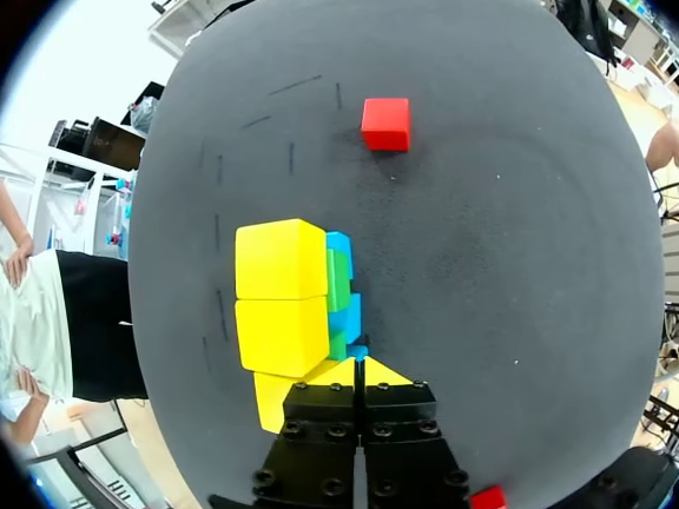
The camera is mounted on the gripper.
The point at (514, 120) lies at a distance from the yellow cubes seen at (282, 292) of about 21.4 centimetres.
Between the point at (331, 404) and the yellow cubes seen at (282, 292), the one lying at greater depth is the yellow cubes seen at (282, 292).
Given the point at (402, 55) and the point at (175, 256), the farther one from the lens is the point at (175, 256).
